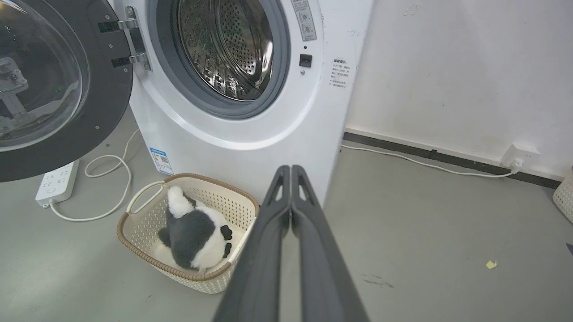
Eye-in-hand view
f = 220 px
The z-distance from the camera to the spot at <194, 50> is 60.5 centimeters.
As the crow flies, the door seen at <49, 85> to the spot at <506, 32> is 116.9 centimeters.
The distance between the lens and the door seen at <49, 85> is 36.6 centimeters.
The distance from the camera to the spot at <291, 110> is 48.1 centimeters.
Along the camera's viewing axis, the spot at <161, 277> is 55.1 centimeters out.
